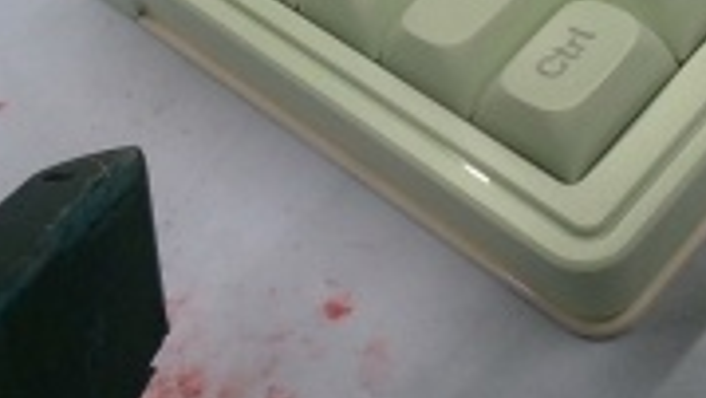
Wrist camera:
> If I'm looking through this camera, how far away is point (143, 135)? Answer in a sentence.
In this image, the depth of point (143, 135) is roughly 6.9 in.
> Which is more close to camera, point (289, 269) or point (187, 108)? Answer in a sentence.
Comparing how far point (289, 269) and point (187, 108) are from the camera, the nearer is point (289, 269).
> Please identify which of point (282, 96) and point (629, 313) is nearest the camera. Answer in a sentence.
Out of point (282, 96) and point (629, 313), closest to the camera is point (629, 313).
> Let me check the distance from point (289, 269) to point (629, 313). Answer in a sentence.
Point (289, 269) and point (629, 313) are 2.2 in apart.
> Find the depth of point (140, 1). Answer in a sentence.
Point (140, 1) is at a depth of 7.0 in.
> From where this photo was taken, how far away is point (573, 187)? Answer in a sentence.
The z-distance from the camera to point (573, 187) is 4.3 in.
